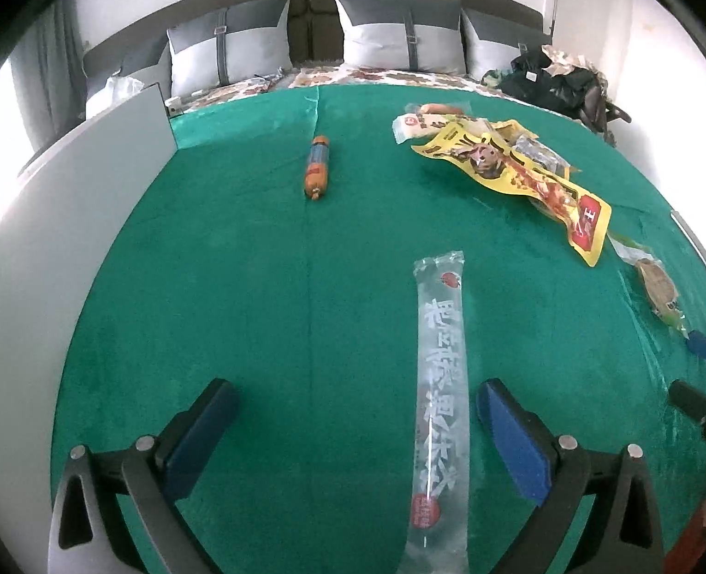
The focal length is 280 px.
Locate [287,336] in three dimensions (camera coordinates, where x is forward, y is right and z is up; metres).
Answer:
(0.127, -0.030, -0.023)

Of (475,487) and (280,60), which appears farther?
(280,60)

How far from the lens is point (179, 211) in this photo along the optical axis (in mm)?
193

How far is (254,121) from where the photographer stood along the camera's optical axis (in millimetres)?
313

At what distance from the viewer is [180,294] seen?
5.60 inches

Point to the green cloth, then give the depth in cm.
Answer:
(258, 283), 14.6 cm

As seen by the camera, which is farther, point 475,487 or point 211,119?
point 211,119

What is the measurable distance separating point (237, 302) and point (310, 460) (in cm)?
8.6

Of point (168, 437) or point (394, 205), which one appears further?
point (394, 205)

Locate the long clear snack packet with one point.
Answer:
(440, 397)

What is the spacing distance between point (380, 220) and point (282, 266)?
0.068 m

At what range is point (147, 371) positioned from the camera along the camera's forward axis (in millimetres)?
113

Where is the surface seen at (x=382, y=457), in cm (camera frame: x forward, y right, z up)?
(9.4, 1.1, -6.5)

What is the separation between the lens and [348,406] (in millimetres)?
107

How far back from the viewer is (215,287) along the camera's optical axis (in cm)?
14.5

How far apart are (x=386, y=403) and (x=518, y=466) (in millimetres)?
58

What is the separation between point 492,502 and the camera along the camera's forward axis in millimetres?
78

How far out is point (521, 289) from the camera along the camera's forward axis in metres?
0.143

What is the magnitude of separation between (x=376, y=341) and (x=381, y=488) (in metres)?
0.064
